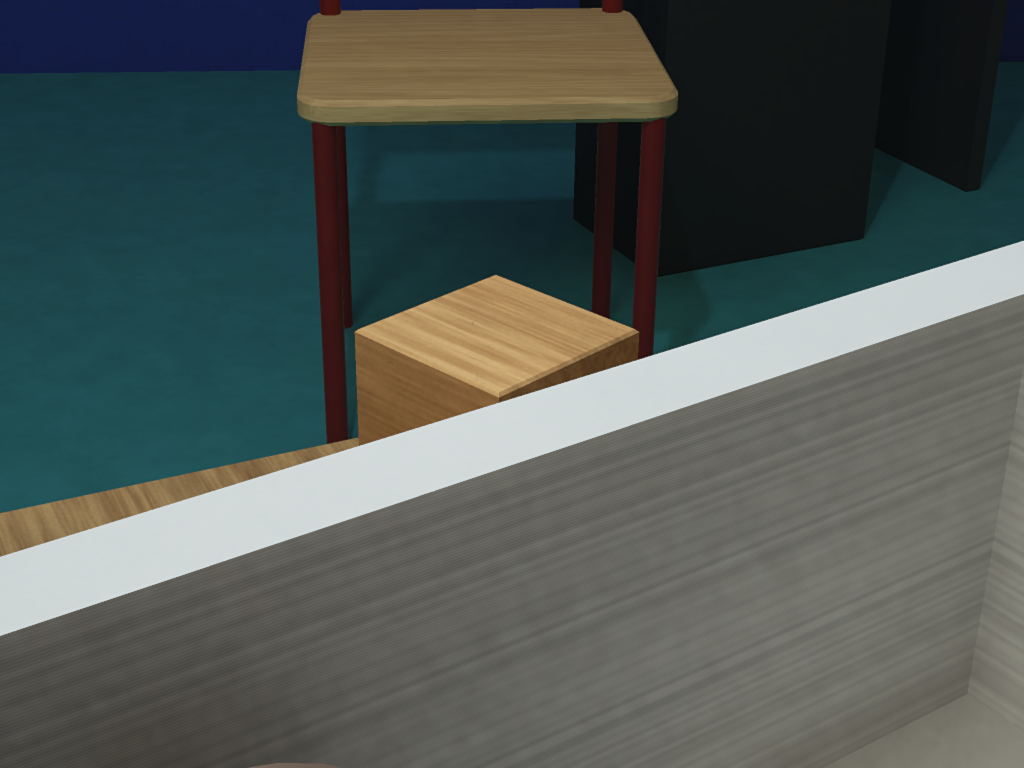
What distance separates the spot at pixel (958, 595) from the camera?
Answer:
approximately 25.1 cm
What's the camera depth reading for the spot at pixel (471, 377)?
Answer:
approximately 28.6 cm
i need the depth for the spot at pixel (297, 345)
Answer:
approximately 230.6 cm
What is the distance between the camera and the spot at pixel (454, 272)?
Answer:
approximately 254.9 cm
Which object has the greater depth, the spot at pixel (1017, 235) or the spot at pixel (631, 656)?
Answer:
the spot at pixel (1017, 235)
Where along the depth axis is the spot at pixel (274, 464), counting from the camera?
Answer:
approximately 33.4 cm
